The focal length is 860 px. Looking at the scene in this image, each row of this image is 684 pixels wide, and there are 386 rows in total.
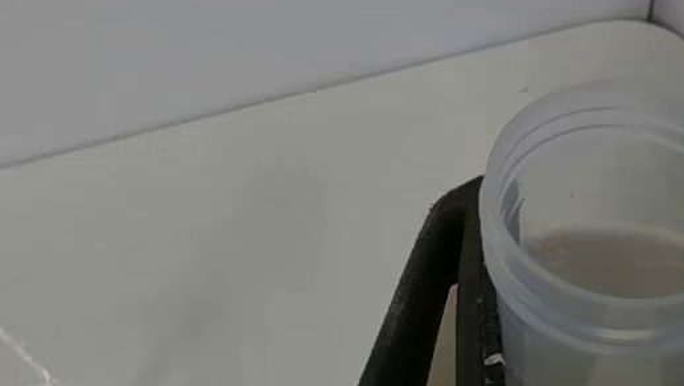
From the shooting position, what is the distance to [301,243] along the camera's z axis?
252 mm

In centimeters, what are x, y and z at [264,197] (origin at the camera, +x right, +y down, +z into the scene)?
(-2.1, 0.2, 26.5)

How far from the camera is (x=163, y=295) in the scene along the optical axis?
0.817 ft

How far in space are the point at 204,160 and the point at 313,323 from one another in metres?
0.069

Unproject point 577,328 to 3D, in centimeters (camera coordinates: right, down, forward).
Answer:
(2.6, 1.5, 9.2)

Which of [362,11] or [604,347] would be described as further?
[362,11]

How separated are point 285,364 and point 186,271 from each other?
0.139ft

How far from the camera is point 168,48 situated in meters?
0.266

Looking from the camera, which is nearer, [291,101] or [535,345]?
[535,345]

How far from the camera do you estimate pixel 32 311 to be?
0.253 meters

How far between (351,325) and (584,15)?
0.455 feet

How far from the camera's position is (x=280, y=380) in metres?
0.227

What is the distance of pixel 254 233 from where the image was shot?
25.7cm

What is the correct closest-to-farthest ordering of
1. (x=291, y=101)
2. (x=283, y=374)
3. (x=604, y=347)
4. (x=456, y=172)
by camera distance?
1. (x=604, y=347)
2. (x=283, y=374)
3. (x=456, y=172)
4. (x=291, y=101)

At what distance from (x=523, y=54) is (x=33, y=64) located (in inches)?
5.72

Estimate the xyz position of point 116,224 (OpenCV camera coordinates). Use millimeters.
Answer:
(-62, 9, 267)

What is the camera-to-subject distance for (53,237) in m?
0.268

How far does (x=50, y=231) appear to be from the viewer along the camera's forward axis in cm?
26.9

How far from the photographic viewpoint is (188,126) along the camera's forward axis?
0.287m

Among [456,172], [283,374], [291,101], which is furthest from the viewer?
[291,101]

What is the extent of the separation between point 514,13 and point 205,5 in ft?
0.320

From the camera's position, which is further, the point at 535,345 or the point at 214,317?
the point at 214,317

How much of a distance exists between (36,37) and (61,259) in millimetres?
60
